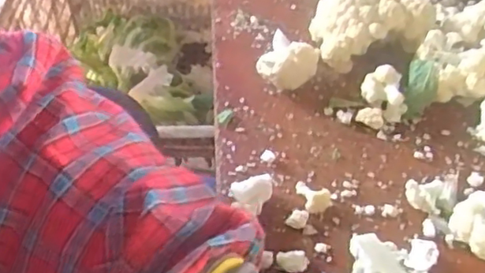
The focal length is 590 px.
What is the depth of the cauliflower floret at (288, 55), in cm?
52.0
